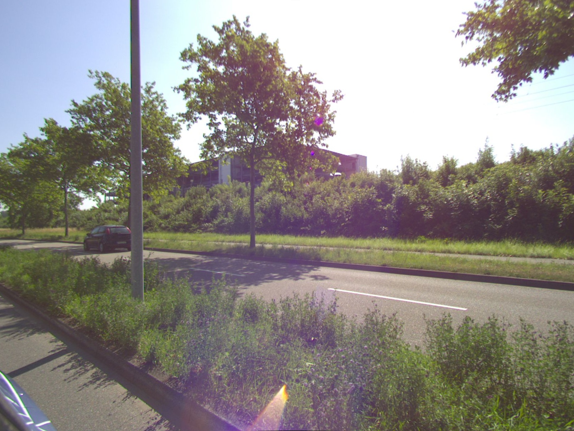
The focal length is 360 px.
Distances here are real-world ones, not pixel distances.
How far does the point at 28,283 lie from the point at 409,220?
2125cm

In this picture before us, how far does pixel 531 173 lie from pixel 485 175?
2.93 meters

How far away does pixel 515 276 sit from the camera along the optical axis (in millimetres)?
8043

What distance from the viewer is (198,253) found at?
56.5ft

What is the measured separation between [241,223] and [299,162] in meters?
16.3

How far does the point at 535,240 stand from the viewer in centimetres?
1686

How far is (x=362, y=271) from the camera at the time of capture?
10304 millimetres

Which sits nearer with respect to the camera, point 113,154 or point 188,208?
point 113,154

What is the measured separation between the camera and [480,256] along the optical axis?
1401 cm

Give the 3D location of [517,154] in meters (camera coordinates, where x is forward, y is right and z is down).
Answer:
(25.06, 16.49, -4.22)

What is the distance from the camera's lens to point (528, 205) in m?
18.6

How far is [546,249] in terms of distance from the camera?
1358 centimetres

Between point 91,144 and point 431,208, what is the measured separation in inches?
959

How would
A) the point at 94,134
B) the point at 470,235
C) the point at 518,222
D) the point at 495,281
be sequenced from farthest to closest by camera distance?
the point at 94,134
the point at 470,235
the point at 518,222
the point at 495,281

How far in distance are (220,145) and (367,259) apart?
1120 centimetres

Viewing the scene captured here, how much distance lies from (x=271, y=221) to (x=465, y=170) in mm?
17084

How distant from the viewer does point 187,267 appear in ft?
41.1

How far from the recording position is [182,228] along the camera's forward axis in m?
43.3

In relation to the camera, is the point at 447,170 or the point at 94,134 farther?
the point at 94,134

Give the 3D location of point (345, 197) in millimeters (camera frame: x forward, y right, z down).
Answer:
(31188, 5151, -1568)

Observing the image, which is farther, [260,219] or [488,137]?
[260,219]

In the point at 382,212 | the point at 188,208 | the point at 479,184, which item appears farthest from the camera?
the point at 188,208

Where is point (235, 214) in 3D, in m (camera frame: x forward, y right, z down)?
(35.85, -5.17, -0.08)
